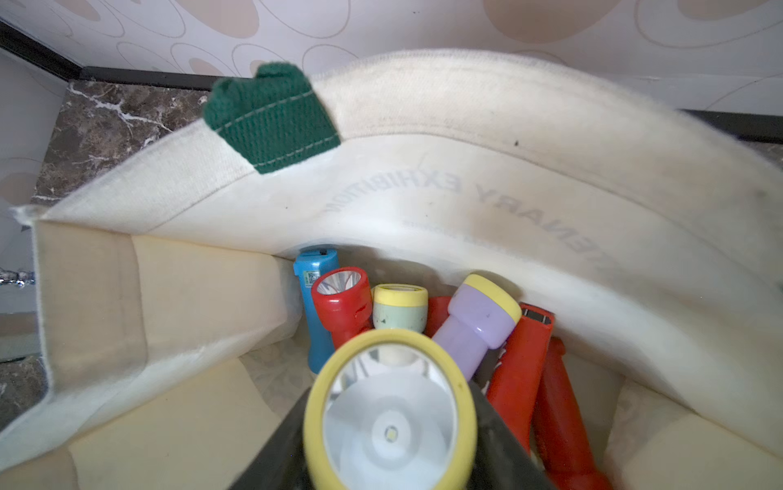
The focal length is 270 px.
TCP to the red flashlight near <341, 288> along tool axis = 106 mm
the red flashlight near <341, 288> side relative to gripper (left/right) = Left
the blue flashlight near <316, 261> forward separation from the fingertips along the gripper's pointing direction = 137 mm
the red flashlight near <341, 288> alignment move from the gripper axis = Left by 38 mm / down by 31 mm
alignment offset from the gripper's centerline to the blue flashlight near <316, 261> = Left by 64 mm / down by 28 mm
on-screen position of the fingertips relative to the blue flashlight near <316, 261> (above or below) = Below
